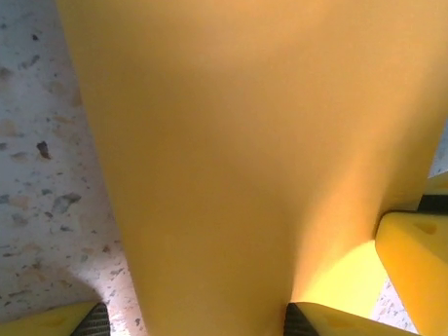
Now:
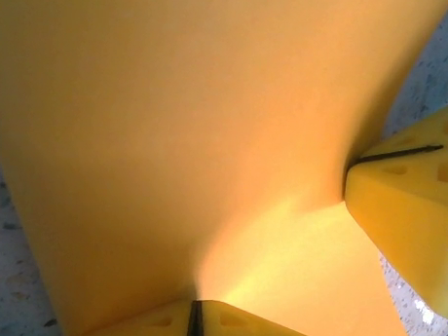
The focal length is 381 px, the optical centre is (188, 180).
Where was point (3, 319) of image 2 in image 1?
[50, 301]
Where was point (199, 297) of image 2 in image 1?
moved
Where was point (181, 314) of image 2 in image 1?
on the gripper
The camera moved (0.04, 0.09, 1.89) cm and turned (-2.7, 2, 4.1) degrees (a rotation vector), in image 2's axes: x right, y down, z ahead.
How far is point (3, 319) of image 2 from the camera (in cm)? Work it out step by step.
In image 1: (50, 301)
Lens distortion: small
With the camera's turn undone = (50, 301) rotated by (2.7, -2, -4.1) degrees = (45, 293)
Shift in x = 45 − 3 = 42 px
Pixels from centre = 45 − 188 = -143 px
Depth = (focal length × move right − pixels from centre × move ahead) / shift = (381 × 0.04 − (-143) × 1.89) / 42 = (15.24 − (-270.27)) / 42 = 285.51 / 42 = 6.8 cm
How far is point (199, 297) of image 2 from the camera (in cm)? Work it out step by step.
In image 1: it moved, so can't triangulate
Estimated depth ≈ 9.1 cm
